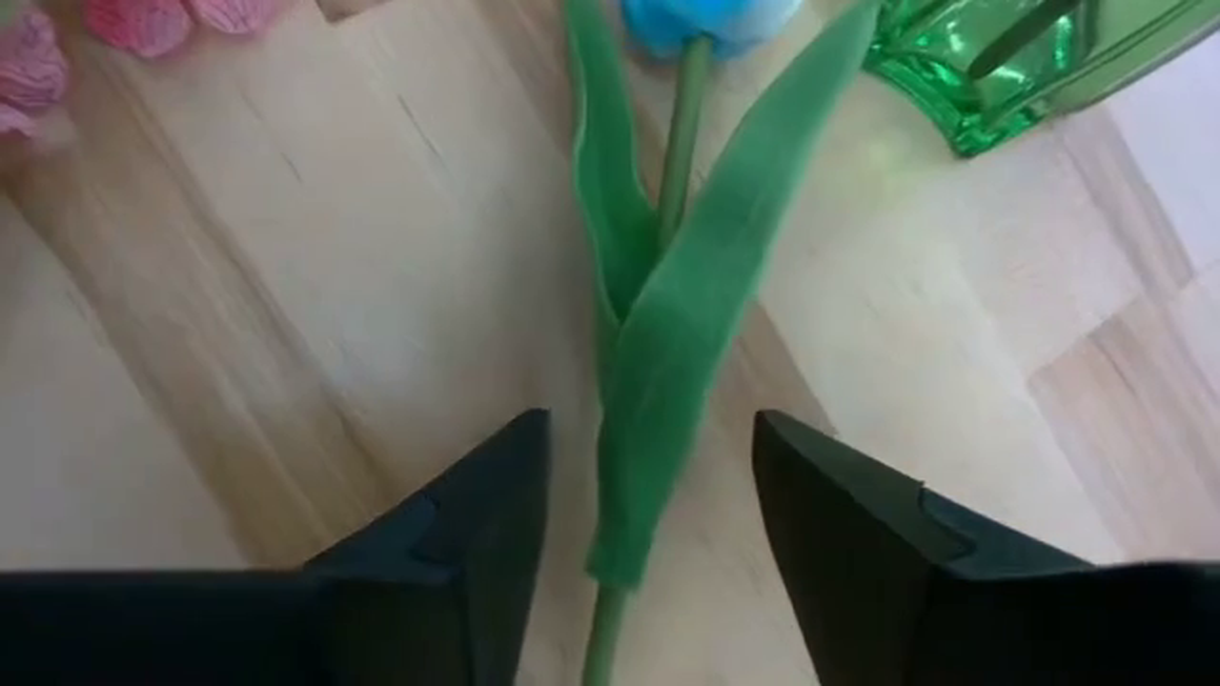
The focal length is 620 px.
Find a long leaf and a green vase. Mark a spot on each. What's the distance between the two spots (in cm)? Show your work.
Long leaf: pixel (683, 321), depth: about 9.5 cm
Green vase: pixel (1001, 63), depth: about 11.8 cm
Offset in the image plane: about 8.2 cm
Depth offset = 11.8 - 9.5 = 2.3 cm
Total distance = sqrt(offset in the image plane^2 + depth offset^2) = sqrt(8.2^2 + 2.3^2) = 8.5 cm
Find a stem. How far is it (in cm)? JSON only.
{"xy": [696, 54], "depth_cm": 10.5}
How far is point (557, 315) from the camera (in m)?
0.118
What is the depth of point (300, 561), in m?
0.105
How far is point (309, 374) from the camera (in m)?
0.108
